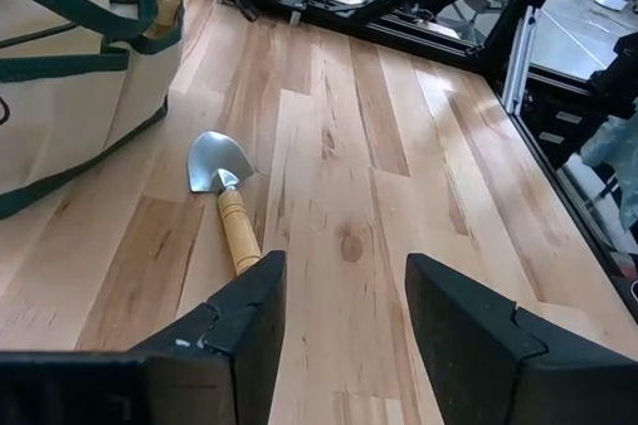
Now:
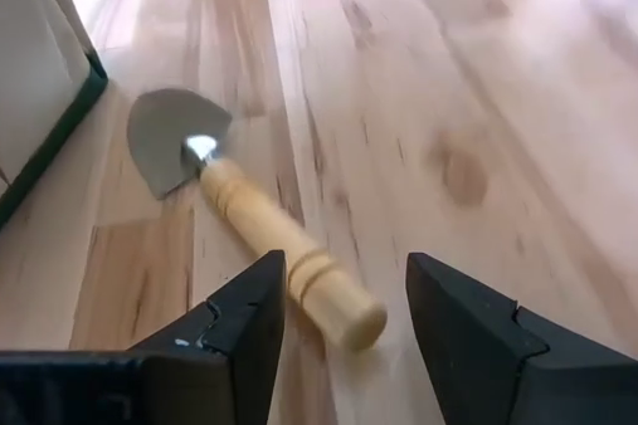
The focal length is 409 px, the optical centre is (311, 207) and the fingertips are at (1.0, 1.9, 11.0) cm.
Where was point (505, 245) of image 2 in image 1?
[358, 287]
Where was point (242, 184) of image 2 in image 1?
[241, 208]
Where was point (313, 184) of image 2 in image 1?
[274, 221]
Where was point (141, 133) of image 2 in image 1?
[198, 155]
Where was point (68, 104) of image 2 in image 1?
[148, 117]
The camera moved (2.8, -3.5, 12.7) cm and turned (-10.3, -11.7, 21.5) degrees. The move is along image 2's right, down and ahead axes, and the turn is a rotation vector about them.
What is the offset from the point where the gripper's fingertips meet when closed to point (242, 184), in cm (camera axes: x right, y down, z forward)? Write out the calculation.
Same point in image 1: (241, 208)
Lens distortion: small
With the camera's turn undone = (241, 208) rotated by (10.3, 11.7, -21.5) degrees = (315, 146)
Parallax in x = 315 - 242 = 73 px
Pixels from centre = 315 - 311 = 4 px
Depth = (focal length · move right - pixels from centre · move ahead) / parallax = (409 · 2.8 - 4 · 12.7) / 73 = (1145.2 - 50.8) / 73 = 1094.4 / 73 = 15.0 cm
Right of the camera = (x - centre x) · depth / focal length = (242 - 311) · 15.0 / 409 = -2.5 cm
Down from the camera = (y - centre y) · depth / focal length = (184 - 207) · 15.0 / 409 = -0.8 cm
Offset = (right, down, depth) - fingertips = (-2.5, -0.8, 15.0) - (1.0, 1.9, 11.0) = (-3.5, -2.7, 4.0) cm
Between the fingers? no
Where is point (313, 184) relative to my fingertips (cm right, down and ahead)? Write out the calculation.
Same point in image 1: (274, 221)
Lens distortion: small
With the camera's turn undone = (274, 221) rotated by (10.3, 11.7, -21.5) degrees = (350, 146)
Parallax in y = 146 - 184 = -38 px
Pixels from centre = 146 - 207 = -61 px
Depth = (focal length · move down - pixels from centre · move ahead) / parallax = (409 · (-3.5) - (-61) · 12.7) / (-38) = (-1431.5 - (-774.7)) / (-38) = -656.8 / (-38) = 17.3 cm
Right of the camera = (x - centre x) · depth / focal length = (313 - 311) · 17.3 / 409 = 0.1 cm
Down from the camera = (y - centre y) · depth / focal length = (184 - 207) · 17.3 / 409 = -1.0 cm
Offset = (right, down, depth) - fingertips = (0.1, -1.0, 17.3) - (1.0, 1.9, 11.0) = (-0.9, -2.9, 6.3) cm
Between the fingers? no
